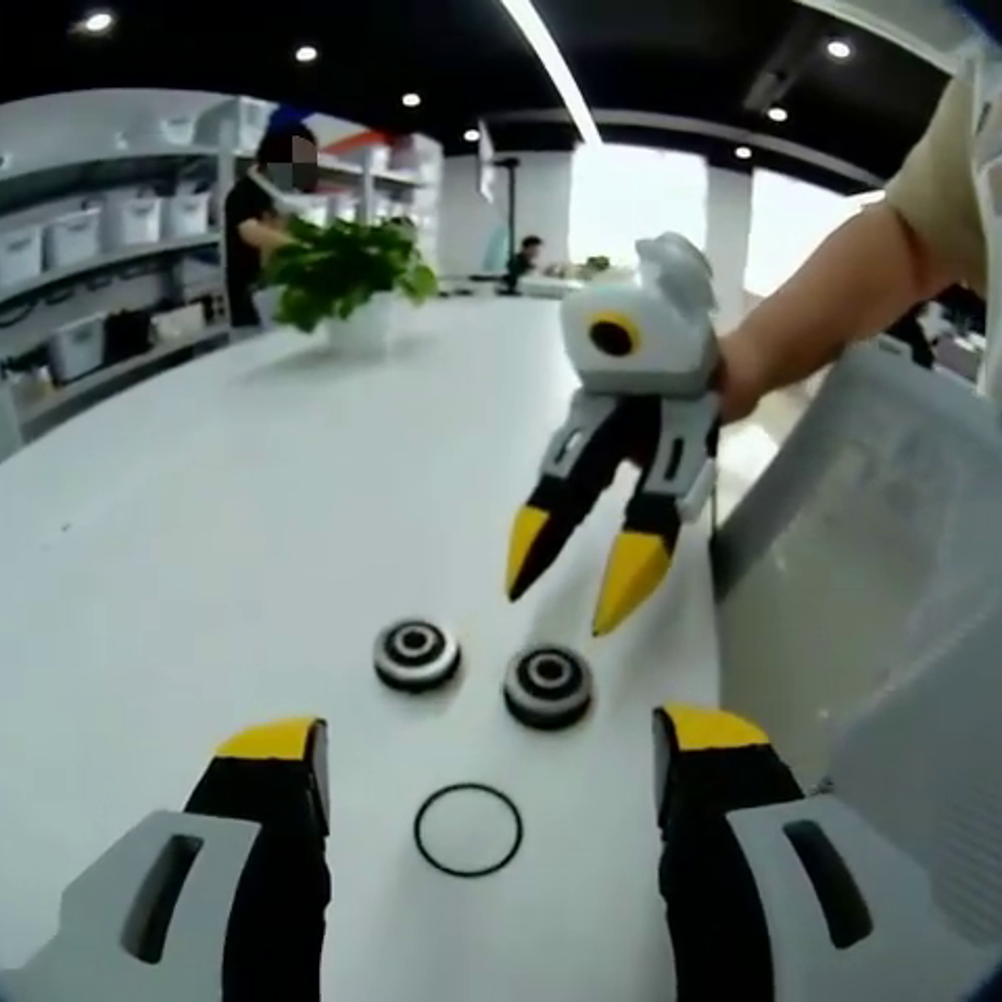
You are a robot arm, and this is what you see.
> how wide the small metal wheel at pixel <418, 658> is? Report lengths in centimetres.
4.2 cm or so.
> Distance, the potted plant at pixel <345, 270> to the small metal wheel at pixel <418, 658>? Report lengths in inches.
~28.6 in
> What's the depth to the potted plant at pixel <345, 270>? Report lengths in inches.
About 26.8 in from the camera.
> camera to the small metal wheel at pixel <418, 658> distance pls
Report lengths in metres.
That's 0.205 m.
